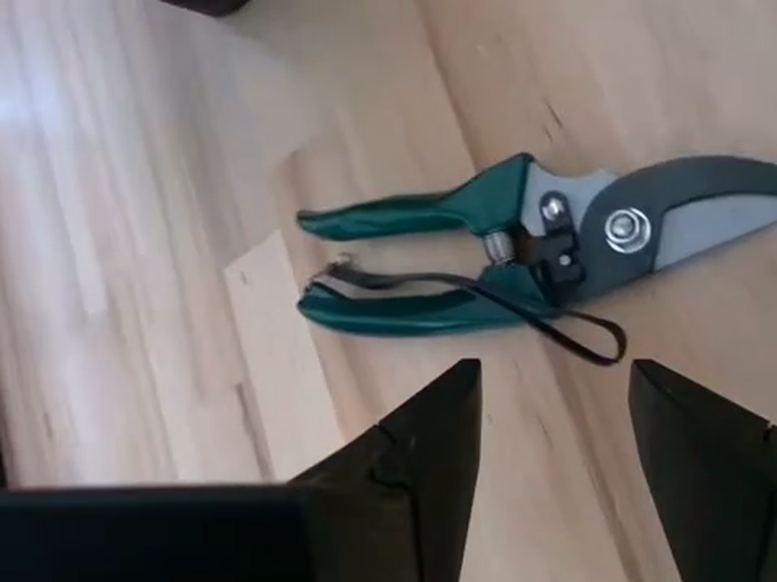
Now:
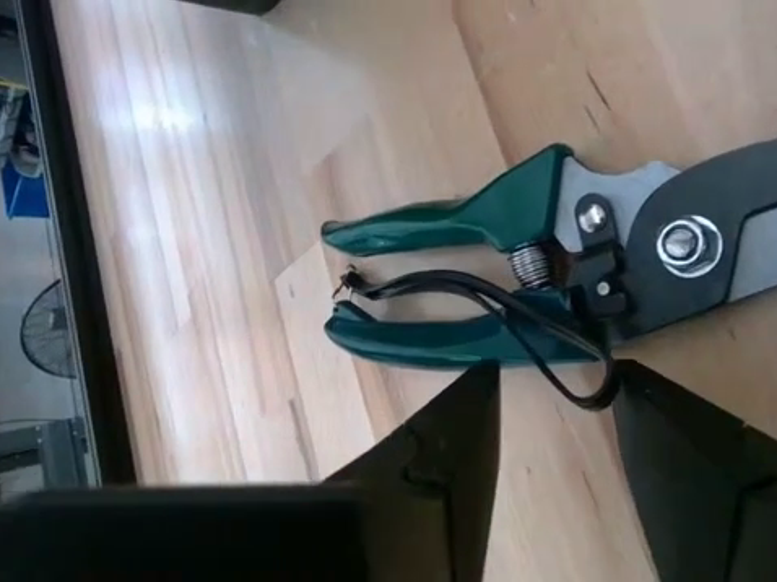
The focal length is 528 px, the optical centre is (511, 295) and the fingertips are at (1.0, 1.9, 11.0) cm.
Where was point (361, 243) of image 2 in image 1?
[342, 228]
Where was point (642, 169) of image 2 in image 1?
[590, 174]
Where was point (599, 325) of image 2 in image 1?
[557, 291]
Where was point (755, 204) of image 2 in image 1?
[671, 201]
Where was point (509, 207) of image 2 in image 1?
[484, 200]
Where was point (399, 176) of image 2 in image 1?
[368, 172]
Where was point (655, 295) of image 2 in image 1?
[601, 266]
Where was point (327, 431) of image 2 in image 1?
[279, 409]
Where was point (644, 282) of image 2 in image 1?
[592, 257]
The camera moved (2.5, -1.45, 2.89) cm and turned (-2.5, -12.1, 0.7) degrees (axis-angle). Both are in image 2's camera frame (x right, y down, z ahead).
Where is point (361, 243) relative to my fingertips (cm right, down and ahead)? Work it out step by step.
In image 1: (342, 228)
Lens distortion: small
With the camera's turn undone = (342, 228) rotated by (2.5, 12.1, -0.7) degrees = (457, 209)
Shift in x = 457 - 361 = 96 px
Pixels from centre = 457 - 511 = -54 px
Depth = (focal length · move right - pixels from centre · move ahead) / shift = (528 · 2.5 - (-54) · 2.89) / 96 = (1320 - (-156.06)) / 96 = 1476.06 / 96 = 15.4 cm
Right of the camera = (x - centre x) · depth / focal length = (361 - 511) · 15.4 / 528 = -4.4 cm
Down from the camera = (y - centre y) · depth / focal length = (243 - 295) · 15.4 / 528 = -1.5 cm
Offset = (right, down, depth) - fingertips = (-4.4, -1.5, 15.4) - (1.0, 1.9, 11.0) = (-5.4, -3.4, 4.4) cm
Would the fingertips close on that exact spot? no
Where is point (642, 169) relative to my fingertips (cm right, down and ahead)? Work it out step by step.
In image 1: (590, 174)
Lens distortion: small
With the camera's turn undone = (590, 174) rotated by (2.5, 12.1, -0.7) degrees = (709, 140)
Shift in x = 709 - 642 = 67 px
Pixels from centre = 709 - 511 = 198 px
Depth = (focal length · move right - pixels from centre · move ahead) / shift = (528 · 2.5 - 198 · 2.89) / 67 = (1320 - 572.22) / 67 = 747.78 / 67 = 11.2 cm
Right of the camera = (x - centre x) · depth / focal length = (642 - 511) · 11.2 / 528 = 2.8 cm
Down from the camera = (y - centre y) · depth / focal length = (169 - 295) · 11.2 / 528 = -2.7 cm
Offset = (right, down, depth) - fingertips = (2.8, -2.7, 11.2) - (1.0, 1.9, 11.0) = (1.8, -4.6, 0.2) cm
Would the fingertips close on that exact spot? no
